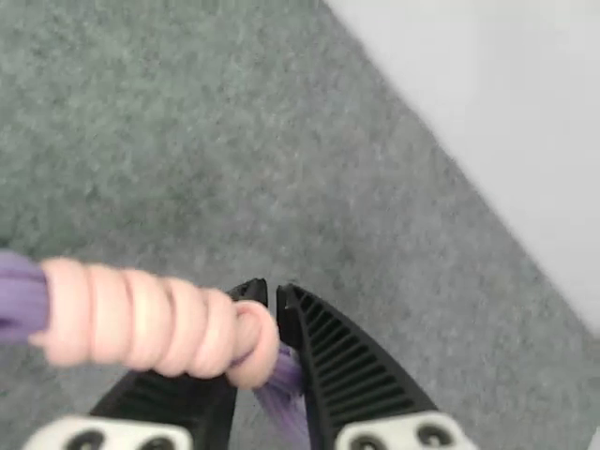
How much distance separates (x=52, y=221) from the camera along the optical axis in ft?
0.80

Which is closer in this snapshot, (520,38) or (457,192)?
(520,38)

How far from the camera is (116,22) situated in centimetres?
27.0

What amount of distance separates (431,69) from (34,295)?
13.84 inches

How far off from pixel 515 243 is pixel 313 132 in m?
0.26

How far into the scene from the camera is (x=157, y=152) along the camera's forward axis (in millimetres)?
275

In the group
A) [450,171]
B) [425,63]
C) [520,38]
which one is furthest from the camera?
[450,171]

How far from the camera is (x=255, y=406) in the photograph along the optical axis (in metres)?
0.29

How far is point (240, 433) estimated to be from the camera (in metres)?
0.28

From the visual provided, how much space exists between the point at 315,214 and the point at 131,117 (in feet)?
0.47

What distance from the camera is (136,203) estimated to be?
0.27 meters

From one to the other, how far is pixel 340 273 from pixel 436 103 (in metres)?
0.17

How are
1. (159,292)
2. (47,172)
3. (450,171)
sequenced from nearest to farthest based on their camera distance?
(159,292)
(47,172)
(450,171)

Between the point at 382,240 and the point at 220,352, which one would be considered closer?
the point at 220,352

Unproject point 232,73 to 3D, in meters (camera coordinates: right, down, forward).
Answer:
(-0.055, -0.110, 0.306)

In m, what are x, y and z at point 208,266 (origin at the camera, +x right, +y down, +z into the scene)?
(-0.067, 0.027, 0.284)

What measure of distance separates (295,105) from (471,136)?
0.17 meters

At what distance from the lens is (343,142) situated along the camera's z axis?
1.142 ft

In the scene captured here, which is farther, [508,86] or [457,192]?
[457,192]

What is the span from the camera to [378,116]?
36.9cm

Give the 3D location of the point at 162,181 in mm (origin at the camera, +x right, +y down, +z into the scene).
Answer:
(-95, -29, 275)

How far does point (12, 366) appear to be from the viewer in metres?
0.23

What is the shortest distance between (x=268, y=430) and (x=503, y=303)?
0.870ft
